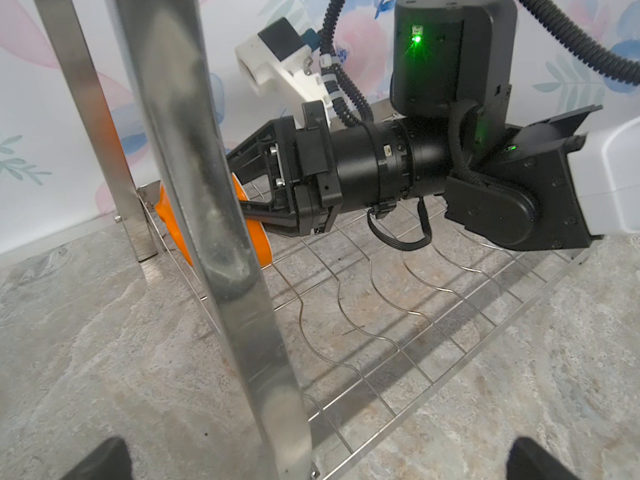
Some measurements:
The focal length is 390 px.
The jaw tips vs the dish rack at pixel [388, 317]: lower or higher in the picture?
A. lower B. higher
A
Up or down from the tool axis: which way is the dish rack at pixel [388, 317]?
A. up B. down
B
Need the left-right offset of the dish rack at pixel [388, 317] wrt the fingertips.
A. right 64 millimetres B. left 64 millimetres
A
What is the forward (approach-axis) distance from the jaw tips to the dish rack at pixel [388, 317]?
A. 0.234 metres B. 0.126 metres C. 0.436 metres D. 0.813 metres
A
